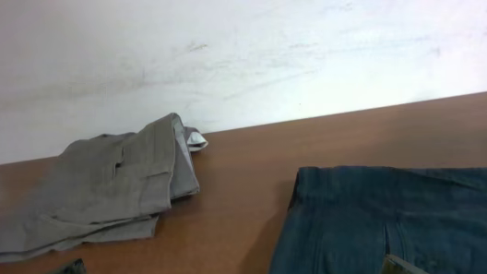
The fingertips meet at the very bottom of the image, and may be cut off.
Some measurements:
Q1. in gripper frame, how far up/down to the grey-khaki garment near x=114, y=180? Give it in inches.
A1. It's 5.3 inches down in the gripper's frame.

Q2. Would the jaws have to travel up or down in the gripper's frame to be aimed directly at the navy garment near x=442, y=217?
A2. Move the gripper down.

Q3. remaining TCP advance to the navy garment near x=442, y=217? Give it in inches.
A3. 7.2 inches along the approach axis.

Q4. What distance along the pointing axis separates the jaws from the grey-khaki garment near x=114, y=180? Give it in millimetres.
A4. That'd be 306 millimetres.

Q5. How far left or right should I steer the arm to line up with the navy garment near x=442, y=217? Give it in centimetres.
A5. Roughly 21.5 centimetres right.

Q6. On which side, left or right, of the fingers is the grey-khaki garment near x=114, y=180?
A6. Left, no doubt.

